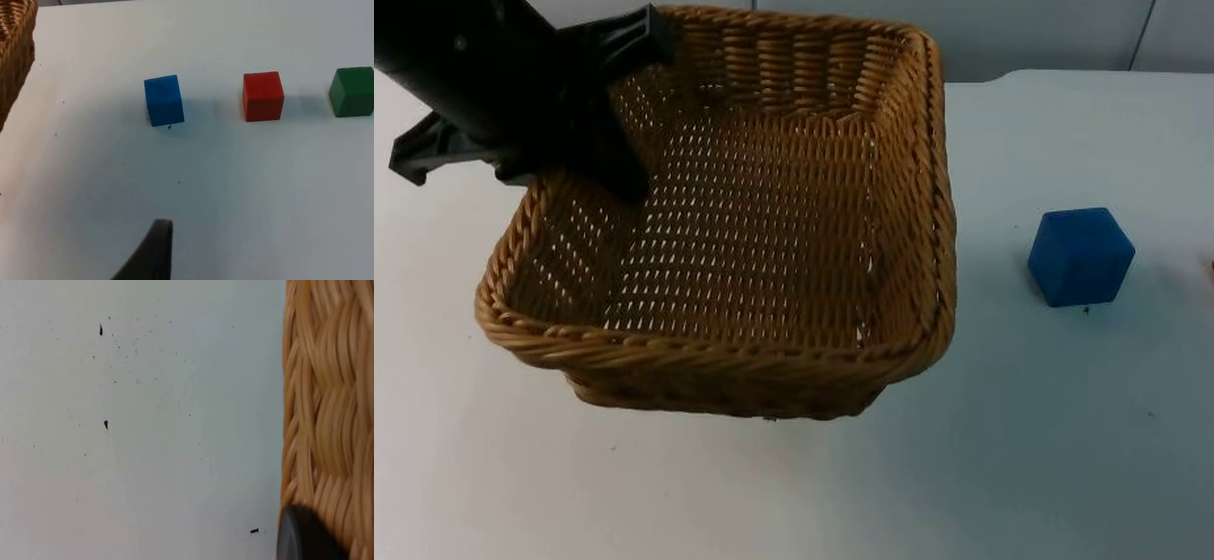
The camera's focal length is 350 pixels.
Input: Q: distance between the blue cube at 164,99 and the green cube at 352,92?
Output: I get 9.6 inches.
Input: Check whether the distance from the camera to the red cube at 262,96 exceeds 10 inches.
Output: Yes.
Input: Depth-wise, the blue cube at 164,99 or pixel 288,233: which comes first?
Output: Closer: pixel 288,233
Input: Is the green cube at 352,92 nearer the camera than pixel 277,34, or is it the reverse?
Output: The green cube at 352,92, by the look of it.
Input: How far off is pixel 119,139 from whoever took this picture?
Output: Somewhere near 20.2 inches.
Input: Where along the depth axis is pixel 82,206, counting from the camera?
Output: Maybe 18.0 inches.
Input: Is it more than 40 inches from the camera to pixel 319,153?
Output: No.
